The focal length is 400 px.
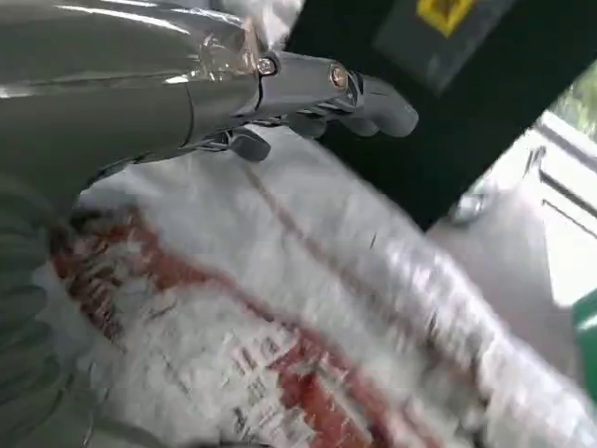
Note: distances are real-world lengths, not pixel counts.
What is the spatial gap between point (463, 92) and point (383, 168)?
1.89 inches

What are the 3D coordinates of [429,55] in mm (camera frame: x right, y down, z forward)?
(52, -67, 156)

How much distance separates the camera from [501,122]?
15.1cm

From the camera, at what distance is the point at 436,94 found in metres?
0.160

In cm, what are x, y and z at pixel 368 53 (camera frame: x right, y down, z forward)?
(3.0, -7.3, 16.9)

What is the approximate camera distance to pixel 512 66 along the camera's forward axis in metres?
0.142

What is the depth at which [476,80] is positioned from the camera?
5.91 inches

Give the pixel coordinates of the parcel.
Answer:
(289, 309)

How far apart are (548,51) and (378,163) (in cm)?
7.9

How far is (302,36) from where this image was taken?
18.2cm

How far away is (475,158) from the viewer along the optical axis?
16.1 centimetres

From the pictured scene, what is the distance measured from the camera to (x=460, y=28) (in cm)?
14.7

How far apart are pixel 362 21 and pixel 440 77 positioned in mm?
40

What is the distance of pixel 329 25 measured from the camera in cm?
17.2
